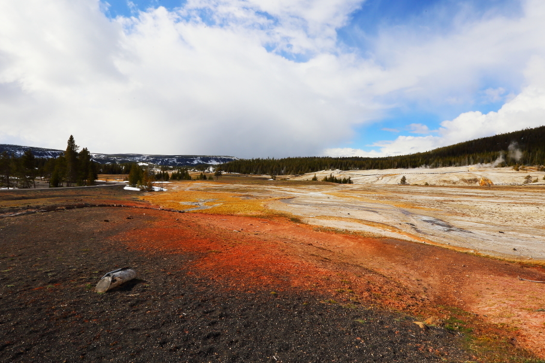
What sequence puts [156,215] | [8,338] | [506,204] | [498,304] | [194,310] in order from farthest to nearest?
[506,204] → [156,215] → [498,304] → [194,310] → [8,338]

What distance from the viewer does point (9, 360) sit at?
5.02 m

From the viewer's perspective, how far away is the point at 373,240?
19508 mm

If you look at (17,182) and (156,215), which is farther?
(17,182)

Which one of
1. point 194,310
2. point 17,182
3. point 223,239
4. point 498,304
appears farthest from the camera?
point 17,182

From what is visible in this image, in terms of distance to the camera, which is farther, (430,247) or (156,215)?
(156,215)

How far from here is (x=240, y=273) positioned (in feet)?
36.9

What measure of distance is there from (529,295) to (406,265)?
17.0ft

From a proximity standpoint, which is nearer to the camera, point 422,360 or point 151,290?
point 422,360

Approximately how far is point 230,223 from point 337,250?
12234 mm

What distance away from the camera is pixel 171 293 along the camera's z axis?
8.54 metres

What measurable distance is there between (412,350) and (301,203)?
37.2m

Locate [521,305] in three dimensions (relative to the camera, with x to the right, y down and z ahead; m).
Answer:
(9.51, 4.75, 9.02)

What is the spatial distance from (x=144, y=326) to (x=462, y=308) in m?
11.0

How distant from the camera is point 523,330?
24.7 ft

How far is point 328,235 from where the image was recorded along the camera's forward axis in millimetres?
21355

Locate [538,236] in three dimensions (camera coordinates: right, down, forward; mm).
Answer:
(22852, 4796, 20103)

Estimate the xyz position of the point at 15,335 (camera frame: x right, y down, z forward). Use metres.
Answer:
(-5.62, 3.38, 5.76)

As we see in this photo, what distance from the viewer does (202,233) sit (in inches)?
773

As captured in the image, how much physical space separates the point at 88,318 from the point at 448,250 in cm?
2007

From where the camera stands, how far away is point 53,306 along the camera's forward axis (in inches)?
281

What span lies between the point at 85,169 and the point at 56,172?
26.1 feet

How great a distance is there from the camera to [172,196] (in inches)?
2259
